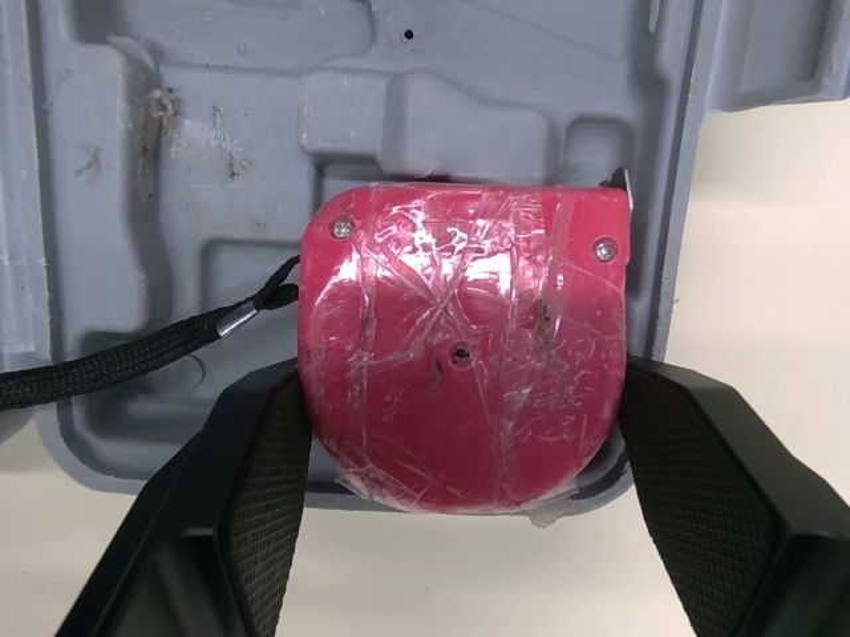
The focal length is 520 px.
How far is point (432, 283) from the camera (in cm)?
8.6
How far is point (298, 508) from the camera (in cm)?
8.6
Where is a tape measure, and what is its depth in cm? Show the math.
Location: (464, 378)
Endpoints: (299, 347), (626, 347)
Apparent size = 626 - 299 = 327 px
Actual size ≈ 5.6 cm
Distance = focal length * actual size / apparent size = 520 * 5.6 / 327 = 8.9 cm
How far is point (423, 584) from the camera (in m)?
0.107
